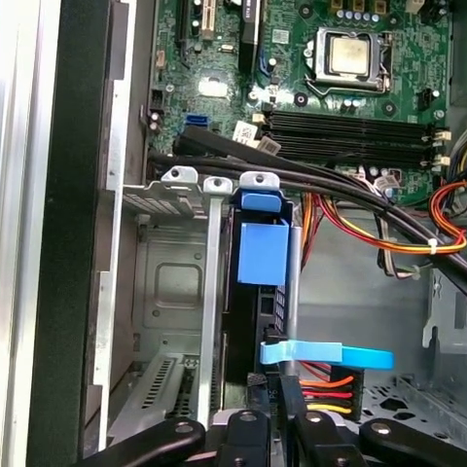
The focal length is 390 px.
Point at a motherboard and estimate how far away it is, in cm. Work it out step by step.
Pixel: (338, 78)
Edges: (150, 93), (446, 102)
Size in the image = sqrt((446 - 150)**2 + (102 - 93)**2) = 296 px
Real size ~ 24.5 cm
Depth = focal length * real size / size in the image = 390 * 24.5 / 296 = 32.3 cm
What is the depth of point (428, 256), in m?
0.237
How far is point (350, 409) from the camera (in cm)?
17.7
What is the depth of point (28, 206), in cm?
31.0
